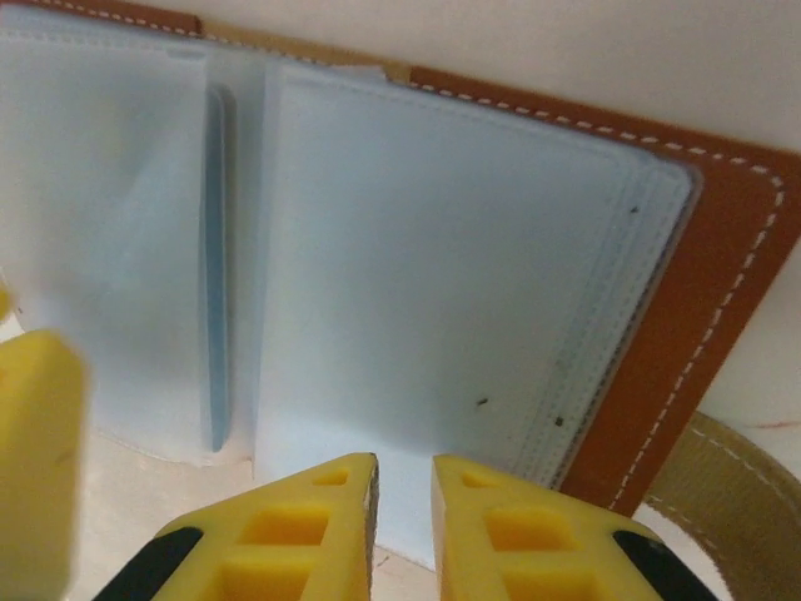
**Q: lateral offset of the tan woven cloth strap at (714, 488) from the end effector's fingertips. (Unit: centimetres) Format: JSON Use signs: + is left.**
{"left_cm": -5.2}

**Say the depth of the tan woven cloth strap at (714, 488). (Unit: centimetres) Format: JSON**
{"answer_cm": 8.2}

